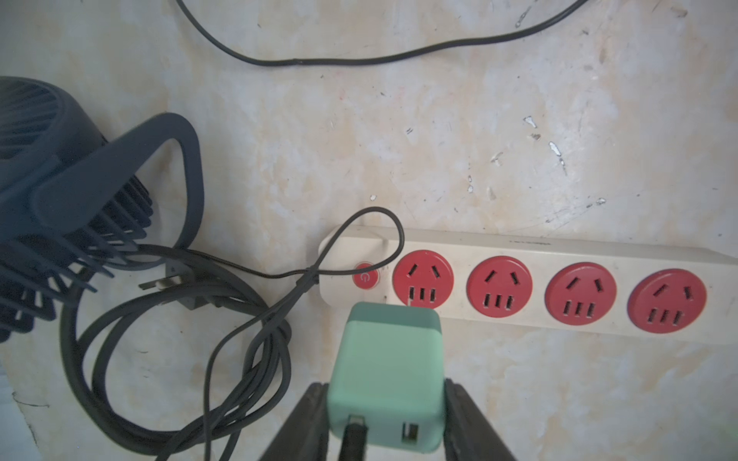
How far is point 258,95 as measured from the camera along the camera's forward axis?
16.4cm

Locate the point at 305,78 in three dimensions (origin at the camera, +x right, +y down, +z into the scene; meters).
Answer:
(-0.044, -0.095, 0.158)

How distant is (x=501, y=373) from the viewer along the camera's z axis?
0.200m

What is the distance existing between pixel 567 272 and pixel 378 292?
109 millimetres

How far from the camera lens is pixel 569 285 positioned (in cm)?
15.0

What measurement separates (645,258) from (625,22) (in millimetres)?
118

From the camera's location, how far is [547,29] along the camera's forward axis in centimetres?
13.9

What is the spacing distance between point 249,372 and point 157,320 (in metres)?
0.096

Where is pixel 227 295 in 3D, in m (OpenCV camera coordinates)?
(-0.106, 0.035, 0.182)

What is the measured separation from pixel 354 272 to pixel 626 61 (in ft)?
0.607

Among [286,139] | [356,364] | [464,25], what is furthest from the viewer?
[286,139]

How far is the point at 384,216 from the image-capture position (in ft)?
0.580

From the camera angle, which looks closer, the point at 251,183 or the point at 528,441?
the point at 251,183

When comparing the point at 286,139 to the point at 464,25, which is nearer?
the point at 464,25

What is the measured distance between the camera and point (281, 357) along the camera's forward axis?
0.200m

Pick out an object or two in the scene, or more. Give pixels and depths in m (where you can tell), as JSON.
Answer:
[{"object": "red switch", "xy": [365, 277], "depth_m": 0.160}, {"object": "green adapter", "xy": [387, 350], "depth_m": 0.094}, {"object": "thin cable", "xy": [401, 236]}]

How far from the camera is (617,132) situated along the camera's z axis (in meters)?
0.149

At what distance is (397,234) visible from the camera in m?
0.163
